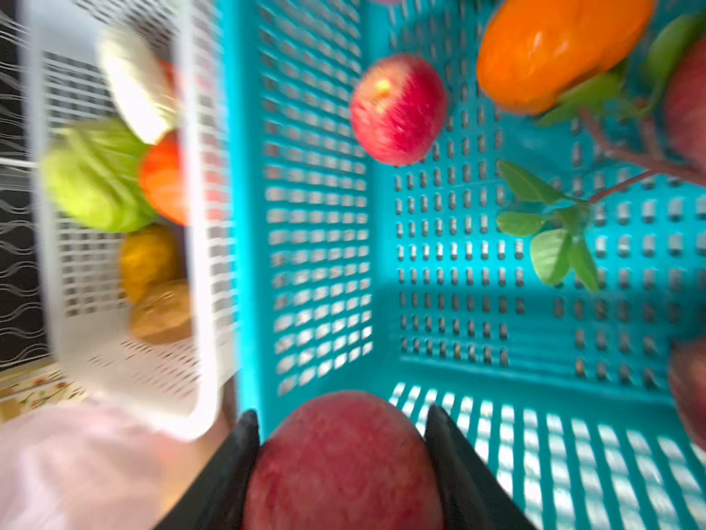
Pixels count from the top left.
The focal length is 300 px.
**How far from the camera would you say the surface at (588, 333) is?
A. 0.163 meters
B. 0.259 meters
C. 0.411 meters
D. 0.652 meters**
A. 0.163 meters

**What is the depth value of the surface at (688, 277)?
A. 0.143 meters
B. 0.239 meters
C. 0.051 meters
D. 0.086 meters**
A. 0.143 meters

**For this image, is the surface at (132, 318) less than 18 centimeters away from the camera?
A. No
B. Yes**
A. No

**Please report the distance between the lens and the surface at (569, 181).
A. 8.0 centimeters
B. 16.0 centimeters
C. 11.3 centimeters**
B. 16.0 centimeters

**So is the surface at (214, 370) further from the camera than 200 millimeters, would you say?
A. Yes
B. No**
B. No

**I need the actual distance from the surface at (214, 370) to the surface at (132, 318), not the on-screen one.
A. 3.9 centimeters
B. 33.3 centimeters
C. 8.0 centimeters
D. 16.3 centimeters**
D. 16.3 centimeters

